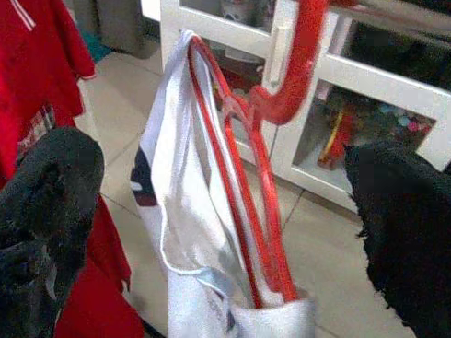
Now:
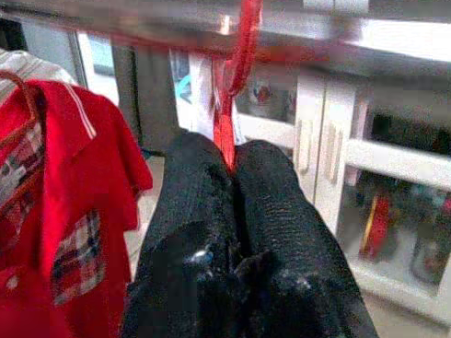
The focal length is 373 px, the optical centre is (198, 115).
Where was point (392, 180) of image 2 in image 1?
[363, 98]
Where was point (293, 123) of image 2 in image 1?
[269, 31]
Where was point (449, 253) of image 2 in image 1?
hidden
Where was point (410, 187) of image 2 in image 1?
[379, 106]
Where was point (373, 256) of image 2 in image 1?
[330, 165]
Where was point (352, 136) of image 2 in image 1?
[330, 51]
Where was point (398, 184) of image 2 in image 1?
[368, 103]
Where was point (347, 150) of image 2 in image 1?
[322, 65]
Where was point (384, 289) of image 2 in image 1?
[335, 195]
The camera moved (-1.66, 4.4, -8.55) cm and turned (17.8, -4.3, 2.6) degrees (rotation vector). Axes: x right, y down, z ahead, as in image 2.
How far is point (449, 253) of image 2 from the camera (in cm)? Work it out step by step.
In image 1: hidden, so can't triangulate
Depth ≈ 82.8 cm
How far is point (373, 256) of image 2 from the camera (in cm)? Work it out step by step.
In image 1: (330, 165)
Lens distortion: small
Corrected for the turn = (330, 165) rotated by (-17.8, 4.3, -2.6) degrees = (383, 288)
Parallax in y = 288 - 256 = 32 px
Pixels from centre = 288 - 115 = 173 px
Depth = (focal length × move down - pixels from centre × move ahead) / parallax = (373 × 4.4 - 173 × (-8.55)) / 32 = (1641.2 - (-1479.15)) / 32 = 3120.35 / 32 = 97.5 cm
